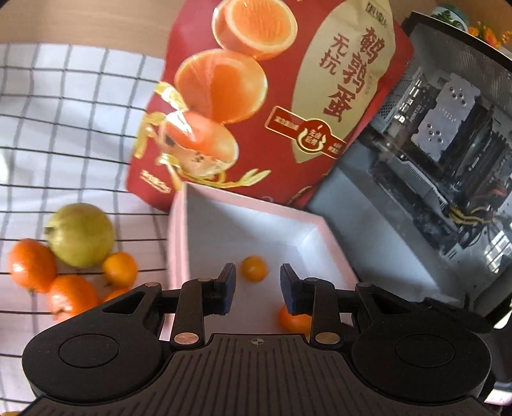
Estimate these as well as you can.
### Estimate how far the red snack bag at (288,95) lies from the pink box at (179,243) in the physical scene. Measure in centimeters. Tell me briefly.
The distance is about 17.0cm.

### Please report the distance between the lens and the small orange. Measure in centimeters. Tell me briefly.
I'd say 26.2cm.

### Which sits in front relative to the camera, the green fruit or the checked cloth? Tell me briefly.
Pretty sure it's the green fruit.

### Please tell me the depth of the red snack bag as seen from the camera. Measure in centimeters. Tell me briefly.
21.7cm from the camera.

